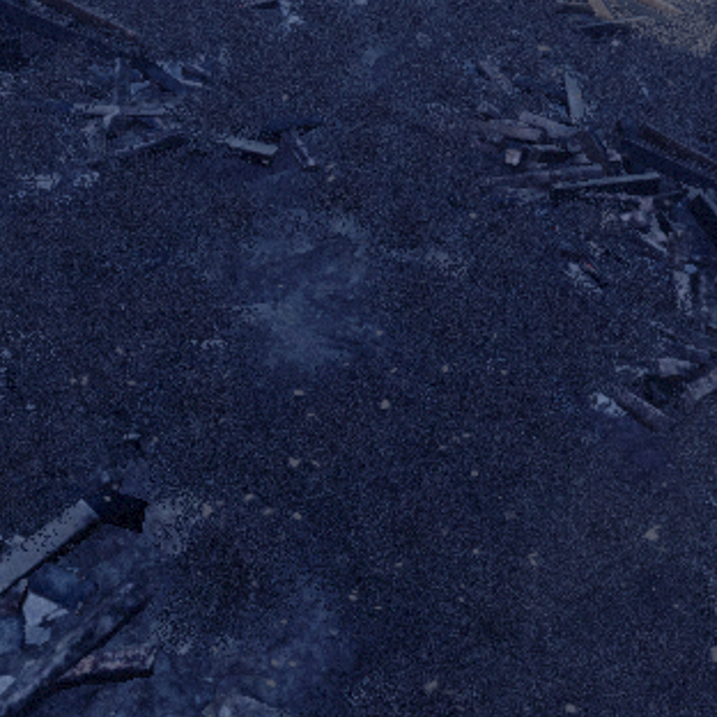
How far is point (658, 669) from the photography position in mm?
5501

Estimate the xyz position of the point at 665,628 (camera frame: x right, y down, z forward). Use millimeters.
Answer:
(2236, 1892, 5428)

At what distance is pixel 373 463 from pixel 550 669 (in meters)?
1.95

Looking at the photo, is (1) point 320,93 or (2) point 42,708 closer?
(2) point 42,708

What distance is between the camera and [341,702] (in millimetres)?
5503

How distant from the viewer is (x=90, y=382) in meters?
6.58

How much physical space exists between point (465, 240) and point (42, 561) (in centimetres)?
473

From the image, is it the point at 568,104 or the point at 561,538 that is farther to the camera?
the point at 568,104

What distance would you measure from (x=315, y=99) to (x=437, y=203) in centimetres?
245

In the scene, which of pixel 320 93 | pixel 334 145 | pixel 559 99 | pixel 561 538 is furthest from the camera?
pixel 559 99

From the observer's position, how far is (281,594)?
5.69 metres

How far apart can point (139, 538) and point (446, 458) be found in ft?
7.84

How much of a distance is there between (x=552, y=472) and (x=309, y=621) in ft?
7.43

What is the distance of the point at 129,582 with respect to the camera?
572cm

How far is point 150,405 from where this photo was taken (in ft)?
21.2

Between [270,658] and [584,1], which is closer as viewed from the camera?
[270,658]

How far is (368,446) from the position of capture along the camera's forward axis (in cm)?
620

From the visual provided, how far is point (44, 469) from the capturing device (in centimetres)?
627

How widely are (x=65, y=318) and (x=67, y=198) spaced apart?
170 cm

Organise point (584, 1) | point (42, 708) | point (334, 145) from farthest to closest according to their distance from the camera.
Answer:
point (584, 1) > point (334, 145) > point (42, 708)

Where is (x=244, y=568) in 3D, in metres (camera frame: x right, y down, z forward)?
(-0.76, 1.45, 5.87)

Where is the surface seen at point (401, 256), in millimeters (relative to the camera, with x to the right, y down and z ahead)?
(502, -1153, 7984)

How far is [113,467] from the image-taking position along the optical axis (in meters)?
6.26
